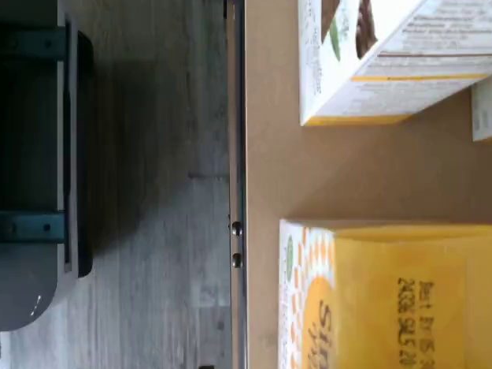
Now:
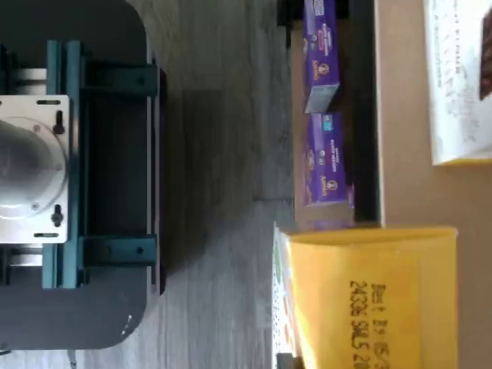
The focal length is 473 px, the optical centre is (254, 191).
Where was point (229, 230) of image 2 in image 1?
[163, 208]
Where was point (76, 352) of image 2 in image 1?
[0, 334]
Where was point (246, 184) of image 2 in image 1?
[181, 161]
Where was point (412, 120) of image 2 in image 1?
[280, 75]
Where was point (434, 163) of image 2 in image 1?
[301, 123]
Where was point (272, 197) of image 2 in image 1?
[209, 174]
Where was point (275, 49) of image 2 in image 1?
[211, 19]
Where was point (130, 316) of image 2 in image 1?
[39, 296]
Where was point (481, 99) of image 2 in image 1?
[322, 42]
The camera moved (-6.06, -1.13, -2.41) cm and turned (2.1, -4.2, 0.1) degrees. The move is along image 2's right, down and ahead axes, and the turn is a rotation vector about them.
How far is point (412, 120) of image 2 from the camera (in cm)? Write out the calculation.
Same point in image 1: (280, 75)
Lens distortion: small
Corrected for the turn = (280, 75) rotated by (-2.1, 4.2, -0.1) degrees = (314, 92)
Parallax in x = 314 − 412 = -98 px
Pixels from centre = 314 − 254 = 60 px
Depth = (focal length × move right − pixels from centre × move ahead) ÷ parallax = (473 × (-6.06) − 60 × (-2.41)) ÷ (-98) = (-2866.38 − (-144.6)) ÷ (-98) = -2721.78 ÷ (-98) = 27.8 cm
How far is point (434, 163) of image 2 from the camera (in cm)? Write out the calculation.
Same point in image 1: (301, 123)
Lens distortion: small
Corrected for the turn = (301, 123) rotated by (-2.1, 4.2, -0.1) degrees = (336, 140)
Parallax in x = 336 − 434 = -98 px
Pixels from centre = 336 − 254 = 82 px
Depth = (focal length × move right − pixels from centre × move ahead) ÷ parallax = (473 × (-6.06) − 82 × (-2.41)) ÷ (-98) = (-2866.38 − (-197.62)) ÷ (-98) = -2668.76 ÷ (-98) = 27.2 cm
